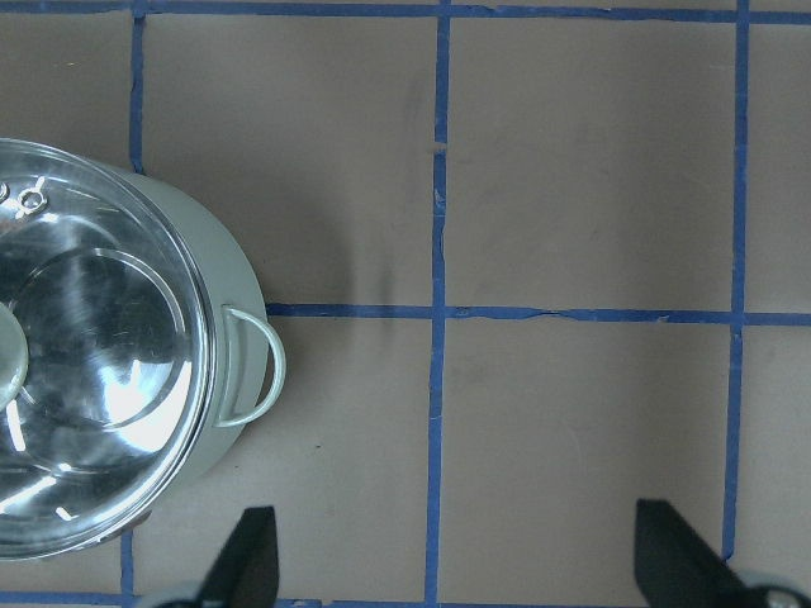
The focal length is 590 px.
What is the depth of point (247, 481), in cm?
47.1
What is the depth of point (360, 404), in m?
0.469
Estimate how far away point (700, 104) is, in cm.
46.2
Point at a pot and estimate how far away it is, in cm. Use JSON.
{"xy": [136, 335], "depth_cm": 42.6}
